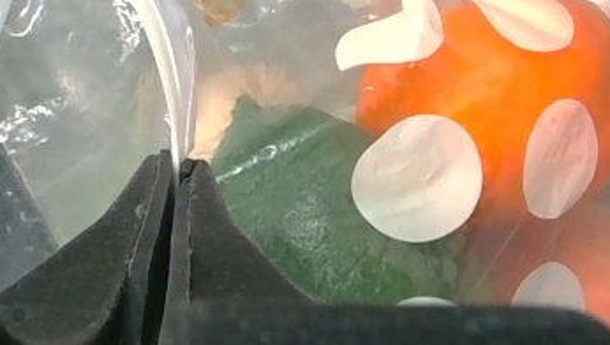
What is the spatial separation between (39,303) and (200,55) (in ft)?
0.293

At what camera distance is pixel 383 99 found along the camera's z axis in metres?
0.195

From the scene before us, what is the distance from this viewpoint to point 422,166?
19.3 cm

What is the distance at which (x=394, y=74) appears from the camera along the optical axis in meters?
0.197

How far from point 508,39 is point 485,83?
0.016 metres

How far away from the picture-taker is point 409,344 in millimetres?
34

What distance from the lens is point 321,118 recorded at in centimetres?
18.5

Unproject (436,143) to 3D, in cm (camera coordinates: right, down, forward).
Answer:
(3.2, -0.8, 19.5)

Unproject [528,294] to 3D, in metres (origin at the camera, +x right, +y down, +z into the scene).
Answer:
(0.055, 0.030, 0.207)

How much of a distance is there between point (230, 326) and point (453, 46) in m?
0.181

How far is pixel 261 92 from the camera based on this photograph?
0.177 meters

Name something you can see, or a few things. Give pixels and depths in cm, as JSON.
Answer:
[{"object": "orange", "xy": [485, 83], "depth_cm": 20.3}]

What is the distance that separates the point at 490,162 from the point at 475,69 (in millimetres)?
25

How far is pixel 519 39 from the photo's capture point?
0.689ft

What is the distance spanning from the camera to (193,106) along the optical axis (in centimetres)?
14.9
